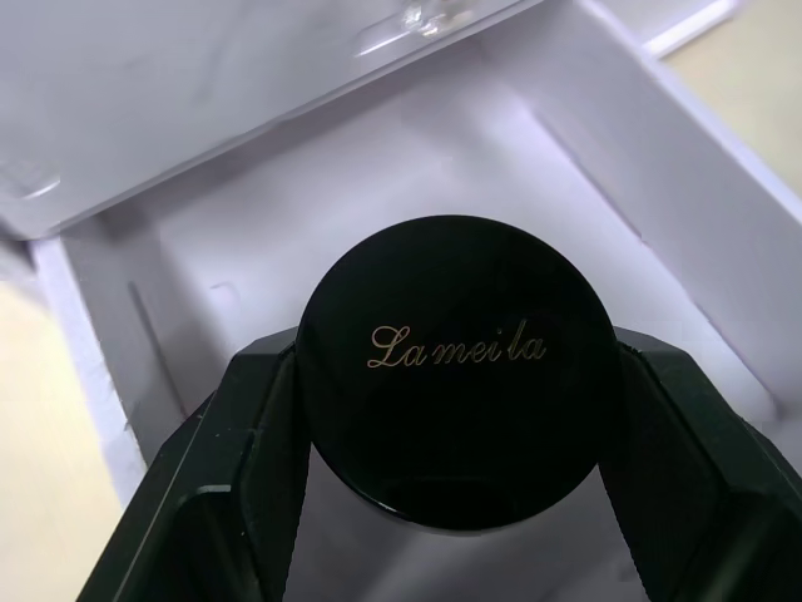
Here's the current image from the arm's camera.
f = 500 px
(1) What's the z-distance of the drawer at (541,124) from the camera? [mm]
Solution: 168 millimeters
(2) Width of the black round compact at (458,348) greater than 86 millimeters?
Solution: no
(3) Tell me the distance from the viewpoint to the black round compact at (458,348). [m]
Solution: 0.08 meters
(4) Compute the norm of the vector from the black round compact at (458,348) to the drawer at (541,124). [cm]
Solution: 12 centimeters
